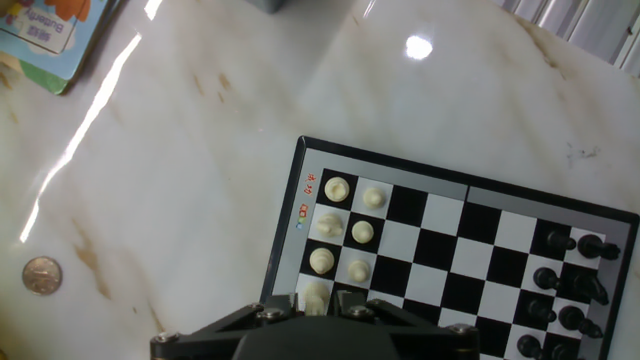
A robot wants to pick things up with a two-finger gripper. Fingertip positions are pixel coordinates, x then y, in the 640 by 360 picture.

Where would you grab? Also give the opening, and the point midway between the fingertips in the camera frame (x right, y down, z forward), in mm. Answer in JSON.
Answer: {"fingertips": [[294, 261], [351, 258]], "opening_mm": 35, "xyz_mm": [0, 52, 279]}

